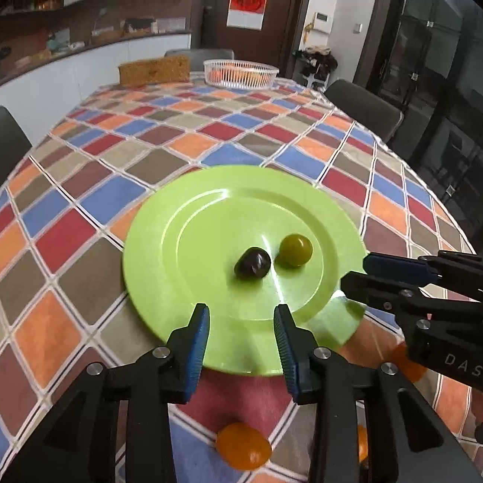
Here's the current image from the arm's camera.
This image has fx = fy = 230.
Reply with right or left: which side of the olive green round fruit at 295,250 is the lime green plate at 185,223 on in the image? left
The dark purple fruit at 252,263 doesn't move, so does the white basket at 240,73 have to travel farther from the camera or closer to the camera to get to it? closer
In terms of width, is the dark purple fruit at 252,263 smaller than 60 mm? Yes.
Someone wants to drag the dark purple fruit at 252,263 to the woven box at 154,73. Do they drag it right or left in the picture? left
